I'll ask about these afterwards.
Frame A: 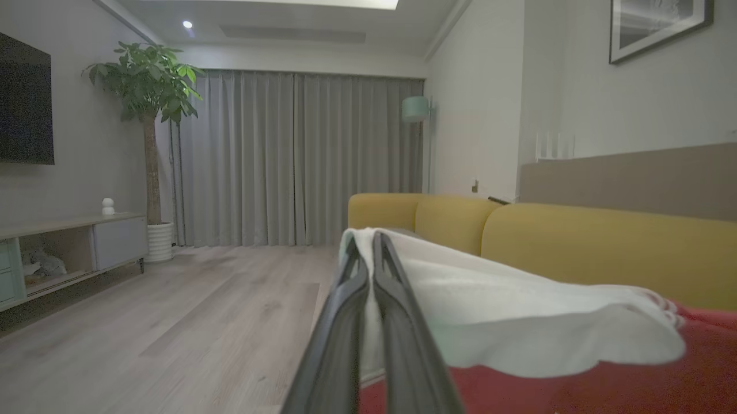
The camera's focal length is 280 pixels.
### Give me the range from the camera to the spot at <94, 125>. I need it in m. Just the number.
2.10

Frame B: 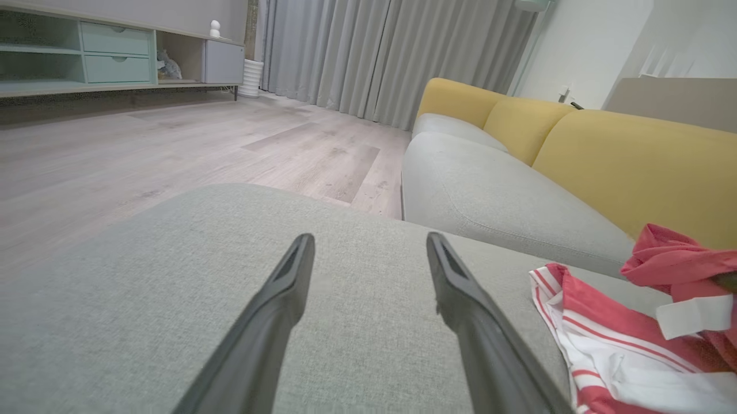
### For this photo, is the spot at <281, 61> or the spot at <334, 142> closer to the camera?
spot at <334, 142>

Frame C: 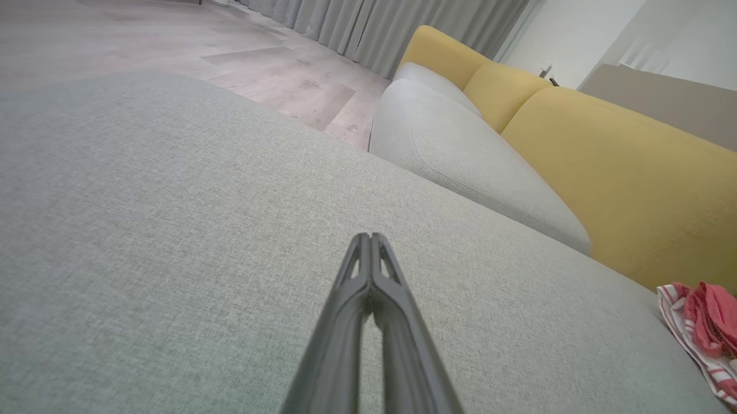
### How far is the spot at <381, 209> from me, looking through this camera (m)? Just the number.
0.27

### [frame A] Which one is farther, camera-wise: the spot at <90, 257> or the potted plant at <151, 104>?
potted plant at <151, 104>

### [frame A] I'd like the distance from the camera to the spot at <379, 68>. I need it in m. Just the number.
3.25

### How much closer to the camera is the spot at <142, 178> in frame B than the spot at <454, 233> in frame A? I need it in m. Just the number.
0.70

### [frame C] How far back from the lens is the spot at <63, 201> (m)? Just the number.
0.15

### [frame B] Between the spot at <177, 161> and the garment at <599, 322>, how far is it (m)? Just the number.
1.49

